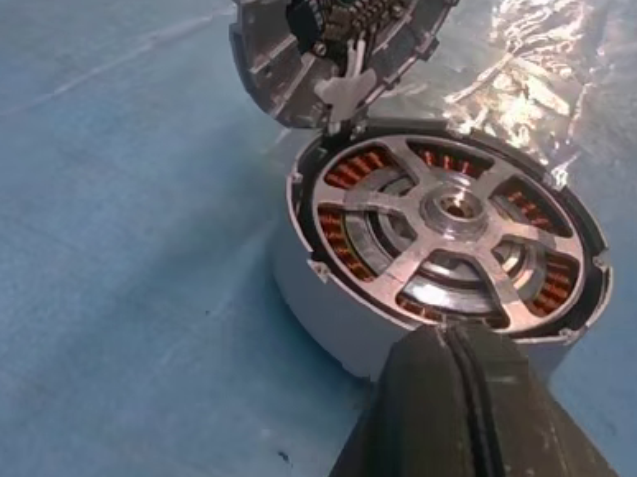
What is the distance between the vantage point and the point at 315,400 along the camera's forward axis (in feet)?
0.539

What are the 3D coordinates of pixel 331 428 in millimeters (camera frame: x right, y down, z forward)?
(3, 47, 159)

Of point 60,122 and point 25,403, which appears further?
point 60,122

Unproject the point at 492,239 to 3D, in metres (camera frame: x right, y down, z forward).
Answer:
(0.048, 0.000, 0.175)

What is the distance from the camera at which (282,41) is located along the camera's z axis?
16.1 centimetres

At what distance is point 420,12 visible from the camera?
0.191m

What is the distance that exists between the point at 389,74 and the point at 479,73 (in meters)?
0.150

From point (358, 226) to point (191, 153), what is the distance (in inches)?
3.32

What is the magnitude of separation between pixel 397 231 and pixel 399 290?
2.3 cm

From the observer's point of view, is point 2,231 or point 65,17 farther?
point 65,17

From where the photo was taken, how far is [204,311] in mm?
180

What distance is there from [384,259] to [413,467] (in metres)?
0.104

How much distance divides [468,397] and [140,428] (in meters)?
0.101

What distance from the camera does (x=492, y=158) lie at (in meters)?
0.200

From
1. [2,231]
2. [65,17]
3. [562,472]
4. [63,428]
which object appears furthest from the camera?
[65,17]

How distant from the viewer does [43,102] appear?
234 mm

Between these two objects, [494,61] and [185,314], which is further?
[494,61]

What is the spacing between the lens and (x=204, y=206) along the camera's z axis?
21.2 centimetres

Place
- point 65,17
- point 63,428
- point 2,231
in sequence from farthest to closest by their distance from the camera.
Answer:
1. point 65,17
2. point 2,231
3. point 63,428

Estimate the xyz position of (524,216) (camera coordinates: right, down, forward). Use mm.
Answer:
(61, -7, 189)

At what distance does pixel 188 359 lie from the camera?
16.7 centimetres

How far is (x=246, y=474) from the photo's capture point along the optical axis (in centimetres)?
14.7

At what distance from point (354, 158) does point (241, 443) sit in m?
0.085
